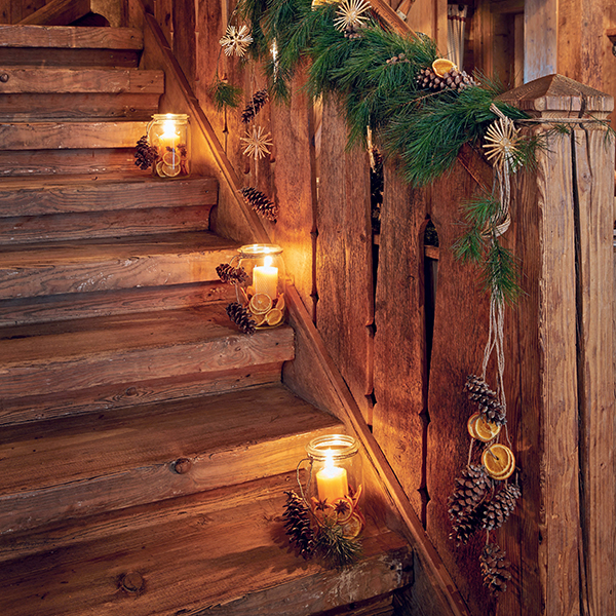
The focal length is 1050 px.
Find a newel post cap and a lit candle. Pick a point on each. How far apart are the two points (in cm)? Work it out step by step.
Newel post cap: at (560, 99), depth ~ 166.7 cm
Lit candle: at (332, 480), depth ~ 205.9 cm
Offset in the image plane ~ 75.5 cm
Depth offset = 205.9 - 166.7 = 39.2 cm
Straight-line distance = sqrt(offset in the image plane**2 + depth offset**2) = sqrt(75.5**2 + 39.2**2) = 85.1 cm
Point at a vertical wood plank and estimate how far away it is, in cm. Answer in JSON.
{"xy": [400, 336], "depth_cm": 204.7}
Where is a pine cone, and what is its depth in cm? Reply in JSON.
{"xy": [467, 502], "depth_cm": 177.4}
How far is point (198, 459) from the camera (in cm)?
207.9
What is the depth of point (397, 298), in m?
2.045
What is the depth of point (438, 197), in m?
1.896
